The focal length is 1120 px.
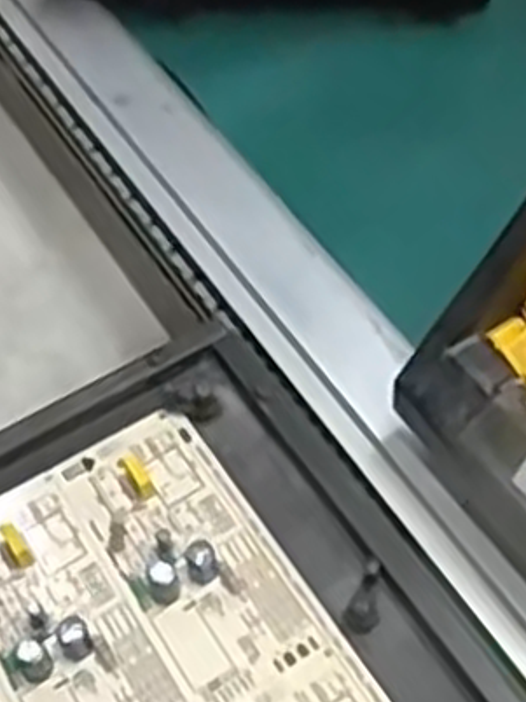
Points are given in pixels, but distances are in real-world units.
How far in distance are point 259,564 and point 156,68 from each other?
260 millimetres

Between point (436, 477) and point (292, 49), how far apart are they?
25.3 centimetres

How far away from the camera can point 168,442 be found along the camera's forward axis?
1.368 feet

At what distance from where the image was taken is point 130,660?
14.51 inches

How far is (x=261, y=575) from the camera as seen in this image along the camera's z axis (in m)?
0.38

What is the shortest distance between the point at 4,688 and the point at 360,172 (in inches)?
11.36

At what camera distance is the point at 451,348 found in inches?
14.27

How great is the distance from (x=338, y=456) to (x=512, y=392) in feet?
0.28

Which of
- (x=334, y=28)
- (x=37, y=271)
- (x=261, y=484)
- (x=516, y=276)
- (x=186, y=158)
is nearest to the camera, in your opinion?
(x=516, y=276)

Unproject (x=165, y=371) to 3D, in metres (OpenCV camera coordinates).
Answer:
(-0.037, 0.008, 0.429)

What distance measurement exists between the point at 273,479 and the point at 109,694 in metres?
0.09

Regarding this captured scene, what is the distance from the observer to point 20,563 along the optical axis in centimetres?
38.7

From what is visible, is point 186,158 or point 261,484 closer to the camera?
point 261,484

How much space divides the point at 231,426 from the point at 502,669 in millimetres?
128

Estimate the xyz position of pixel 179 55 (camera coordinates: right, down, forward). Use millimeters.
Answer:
(-42, -150, 560)

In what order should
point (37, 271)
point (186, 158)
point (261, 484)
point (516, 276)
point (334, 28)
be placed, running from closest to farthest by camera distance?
point (516, 276) < point (261, 484) < point (186, 158) < point (334, 28) < point (37, 271)

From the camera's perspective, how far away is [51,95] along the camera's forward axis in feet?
1.82

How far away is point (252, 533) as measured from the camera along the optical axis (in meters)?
0.39

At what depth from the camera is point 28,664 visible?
1.184ft

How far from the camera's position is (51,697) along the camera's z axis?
363mm

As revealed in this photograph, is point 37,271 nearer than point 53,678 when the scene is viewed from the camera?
No

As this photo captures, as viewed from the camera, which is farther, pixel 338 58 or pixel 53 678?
pixel 338 58

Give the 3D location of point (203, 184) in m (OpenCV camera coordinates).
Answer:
(-0.027, -0.075, 0.498)
